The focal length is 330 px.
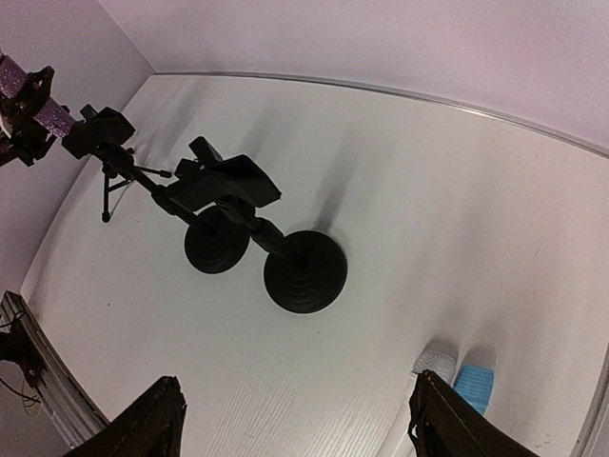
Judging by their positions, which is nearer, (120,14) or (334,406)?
(334,406)

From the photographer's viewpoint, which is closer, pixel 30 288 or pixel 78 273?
pixel 78 273

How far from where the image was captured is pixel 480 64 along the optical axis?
0.388 m

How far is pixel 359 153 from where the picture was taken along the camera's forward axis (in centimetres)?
47.7

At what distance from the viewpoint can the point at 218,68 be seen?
0.707 metres

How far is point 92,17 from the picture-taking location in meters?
0.600

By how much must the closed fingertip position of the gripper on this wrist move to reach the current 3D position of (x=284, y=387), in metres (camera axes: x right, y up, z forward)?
(-0.016, -0.144, 0.282)

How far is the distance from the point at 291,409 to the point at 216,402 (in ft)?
0.351

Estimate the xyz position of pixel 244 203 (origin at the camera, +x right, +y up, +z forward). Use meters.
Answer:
(-0.042, 0.021, 0.256)

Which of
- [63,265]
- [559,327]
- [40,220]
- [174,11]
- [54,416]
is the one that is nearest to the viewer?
[559,327]

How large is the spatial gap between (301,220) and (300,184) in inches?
2.38

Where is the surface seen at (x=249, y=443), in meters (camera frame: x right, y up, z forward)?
(-0.061, -0.274, 0.356)

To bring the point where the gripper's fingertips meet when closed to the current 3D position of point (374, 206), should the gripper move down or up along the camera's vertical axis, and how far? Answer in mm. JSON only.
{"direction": "up", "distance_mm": 83}

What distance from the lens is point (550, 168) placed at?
0.371m

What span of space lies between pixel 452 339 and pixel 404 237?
14.2 cm

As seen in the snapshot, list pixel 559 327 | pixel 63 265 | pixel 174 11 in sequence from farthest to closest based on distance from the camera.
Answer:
pixel 63 265, pixel 174 11, pixel 559 327

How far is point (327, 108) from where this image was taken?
0.535 metres

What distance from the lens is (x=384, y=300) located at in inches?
15.03

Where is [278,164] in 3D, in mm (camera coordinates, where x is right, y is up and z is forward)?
(-31, 104, 517)

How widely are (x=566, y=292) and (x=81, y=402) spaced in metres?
0.777

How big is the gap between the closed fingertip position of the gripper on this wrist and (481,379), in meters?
0.283

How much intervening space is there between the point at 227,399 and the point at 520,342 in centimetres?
37.6

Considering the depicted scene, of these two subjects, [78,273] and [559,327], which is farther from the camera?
[78,273]

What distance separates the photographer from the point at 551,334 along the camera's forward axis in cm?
29.5

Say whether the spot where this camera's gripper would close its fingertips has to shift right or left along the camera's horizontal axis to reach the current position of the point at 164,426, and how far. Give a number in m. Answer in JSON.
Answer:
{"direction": "left", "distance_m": 0.038}

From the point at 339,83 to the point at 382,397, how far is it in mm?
515

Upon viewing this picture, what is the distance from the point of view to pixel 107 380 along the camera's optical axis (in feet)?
1.494
